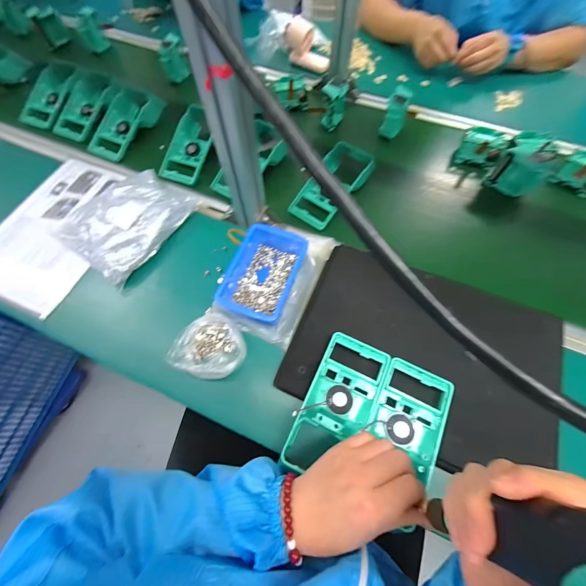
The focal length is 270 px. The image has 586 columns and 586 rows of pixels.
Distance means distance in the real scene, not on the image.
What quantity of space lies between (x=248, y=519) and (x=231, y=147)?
402mm

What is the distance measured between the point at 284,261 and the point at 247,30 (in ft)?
2.916

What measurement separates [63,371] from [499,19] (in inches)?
65.43

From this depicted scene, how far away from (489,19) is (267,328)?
0.976m

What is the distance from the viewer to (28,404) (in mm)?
851

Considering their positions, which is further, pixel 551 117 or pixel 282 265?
pixel 551 117

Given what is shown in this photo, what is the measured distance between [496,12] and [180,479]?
1.183 metres

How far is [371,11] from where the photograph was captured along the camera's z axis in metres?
0.757

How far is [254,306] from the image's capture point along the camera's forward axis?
425 mm

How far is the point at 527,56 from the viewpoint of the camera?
66.5cm

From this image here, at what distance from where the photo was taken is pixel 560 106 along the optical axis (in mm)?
753

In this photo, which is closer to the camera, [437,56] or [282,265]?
[282,265]

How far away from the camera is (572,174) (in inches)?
20.65

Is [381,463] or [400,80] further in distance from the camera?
[400,80]

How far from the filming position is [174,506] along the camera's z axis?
0.876 feet

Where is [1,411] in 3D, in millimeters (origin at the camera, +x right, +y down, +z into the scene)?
(-833, 338, 778)

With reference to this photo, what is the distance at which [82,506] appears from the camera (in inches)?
10.00

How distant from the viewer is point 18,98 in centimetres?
74.4

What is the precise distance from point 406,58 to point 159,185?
0.716m

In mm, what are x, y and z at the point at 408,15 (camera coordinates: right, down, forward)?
(285, -687, 673)

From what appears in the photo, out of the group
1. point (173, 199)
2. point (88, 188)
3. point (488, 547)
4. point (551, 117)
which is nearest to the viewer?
point (488, 547)

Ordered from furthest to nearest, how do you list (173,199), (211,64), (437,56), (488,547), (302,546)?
(437,56)
(173,199)
(211,64)
(302,546)
(488,547)

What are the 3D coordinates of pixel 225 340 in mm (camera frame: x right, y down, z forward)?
(-104, 73, 419)
